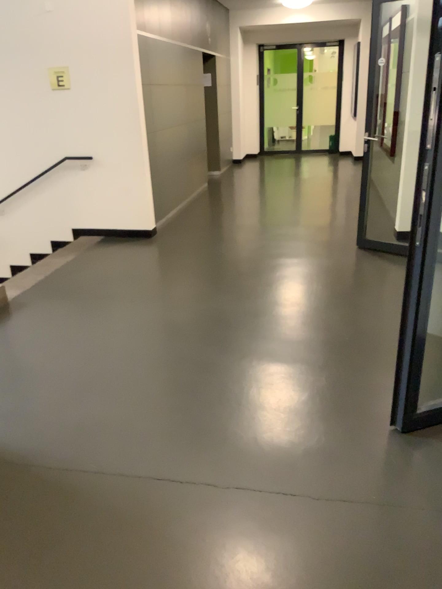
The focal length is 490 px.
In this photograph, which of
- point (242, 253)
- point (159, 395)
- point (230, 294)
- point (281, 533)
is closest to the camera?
point (281, 533)

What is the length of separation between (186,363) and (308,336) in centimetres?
83

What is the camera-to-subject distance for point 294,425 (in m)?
2.33

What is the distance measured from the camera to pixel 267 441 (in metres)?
2.23

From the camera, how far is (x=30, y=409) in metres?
2.54

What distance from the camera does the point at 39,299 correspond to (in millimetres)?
3996

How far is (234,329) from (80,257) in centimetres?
228

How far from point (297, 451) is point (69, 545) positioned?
0.99 m

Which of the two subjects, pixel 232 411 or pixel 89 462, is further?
pixel 232 411

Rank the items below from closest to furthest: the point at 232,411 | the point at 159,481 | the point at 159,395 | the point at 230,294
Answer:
the point at 159,481
the point at 232,411
the point at 159,395
the point at 230,294

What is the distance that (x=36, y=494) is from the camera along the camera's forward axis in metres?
2.00

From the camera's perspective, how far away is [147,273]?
14.6 feet

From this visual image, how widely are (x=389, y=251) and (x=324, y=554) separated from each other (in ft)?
11.5

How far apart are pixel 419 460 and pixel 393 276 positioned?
2334 mm

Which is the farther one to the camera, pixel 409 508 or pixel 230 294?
pixel 230 294

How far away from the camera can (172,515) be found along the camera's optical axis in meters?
1.86

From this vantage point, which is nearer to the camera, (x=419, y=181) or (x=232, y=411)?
(x=419, y=181)

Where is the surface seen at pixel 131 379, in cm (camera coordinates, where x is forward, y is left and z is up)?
(279, 50, -52)

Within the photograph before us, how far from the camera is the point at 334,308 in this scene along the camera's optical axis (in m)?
3.60

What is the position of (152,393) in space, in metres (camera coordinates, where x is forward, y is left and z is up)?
(2.65, 0.37, -0.57)

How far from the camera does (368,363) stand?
9.39 feet

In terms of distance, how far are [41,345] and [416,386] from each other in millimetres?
2296

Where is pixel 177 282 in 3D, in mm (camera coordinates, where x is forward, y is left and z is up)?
(4211, 366, 43)
